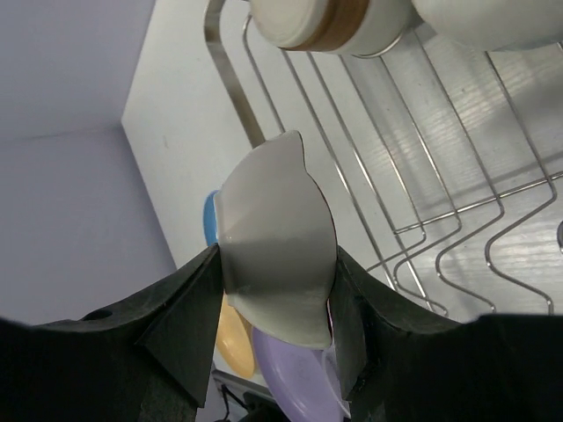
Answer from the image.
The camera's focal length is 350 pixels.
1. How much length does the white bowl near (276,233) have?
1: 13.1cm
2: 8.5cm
2
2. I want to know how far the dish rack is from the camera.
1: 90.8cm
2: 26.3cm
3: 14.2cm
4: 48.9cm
2
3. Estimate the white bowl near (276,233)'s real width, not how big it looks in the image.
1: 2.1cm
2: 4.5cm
2
